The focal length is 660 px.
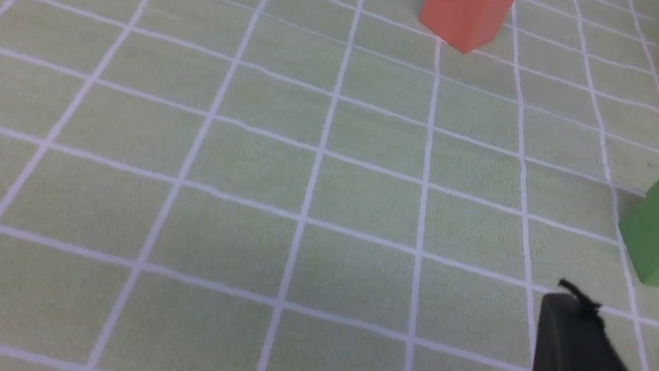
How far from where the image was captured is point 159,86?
28.2cm

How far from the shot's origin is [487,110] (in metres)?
0.33

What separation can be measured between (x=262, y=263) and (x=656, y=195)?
17.3cm

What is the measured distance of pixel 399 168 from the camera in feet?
0.94

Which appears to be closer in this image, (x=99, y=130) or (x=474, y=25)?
(x=99, y=130)

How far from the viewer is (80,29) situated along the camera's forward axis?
293mm

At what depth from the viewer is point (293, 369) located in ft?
0.70

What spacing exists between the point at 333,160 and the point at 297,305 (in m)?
0.07

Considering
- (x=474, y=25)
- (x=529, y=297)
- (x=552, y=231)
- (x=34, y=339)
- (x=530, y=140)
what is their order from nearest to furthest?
(x=34, y=339)
(x=529, y=297)
(x=552, y=231)
(x=530, y=140)
(x=474, y=25)

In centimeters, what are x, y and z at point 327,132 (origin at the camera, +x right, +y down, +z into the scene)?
(-0.1, -2.3, 29.1)

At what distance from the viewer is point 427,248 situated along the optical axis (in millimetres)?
262

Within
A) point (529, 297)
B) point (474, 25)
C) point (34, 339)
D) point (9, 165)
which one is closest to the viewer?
point (34, 339)

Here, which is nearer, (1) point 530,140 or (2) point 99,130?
(2) point 99,130

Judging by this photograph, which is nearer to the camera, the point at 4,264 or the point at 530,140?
the point at 4,264

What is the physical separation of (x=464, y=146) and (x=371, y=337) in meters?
0.12

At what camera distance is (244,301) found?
8.90 inches

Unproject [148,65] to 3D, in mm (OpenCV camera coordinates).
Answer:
(-77, -51, 290)

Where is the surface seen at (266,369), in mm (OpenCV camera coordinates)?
(-20, 58, 212)

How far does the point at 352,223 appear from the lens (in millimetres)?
260

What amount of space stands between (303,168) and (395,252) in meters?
0.05

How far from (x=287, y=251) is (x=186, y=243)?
0.04 m

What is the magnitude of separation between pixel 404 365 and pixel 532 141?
0.15 metres

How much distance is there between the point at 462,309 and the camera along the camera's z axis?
9.72 inches
